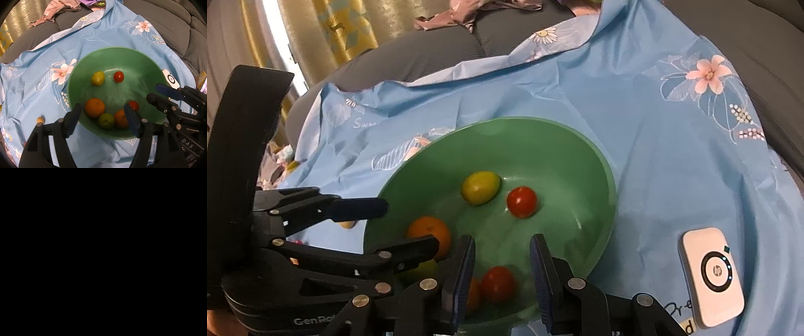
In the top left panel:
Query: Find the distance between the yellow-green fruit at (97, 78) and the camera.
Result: Its depth is about 20.1 cm.
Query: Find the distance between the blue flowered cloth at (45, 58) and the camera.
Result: Its depth is about 31.1 cm.
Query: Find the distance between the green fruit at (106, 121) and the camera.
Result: Its depth is about 13.3 cm.
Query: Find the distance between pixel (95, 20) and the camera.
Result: Its depth is about 38.1 cm.
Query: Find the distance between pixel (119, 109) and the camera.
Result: Its depth is about 18.3 cm.
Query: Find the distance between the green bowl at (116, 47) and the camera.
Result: Its depth is about 19.0 cm.
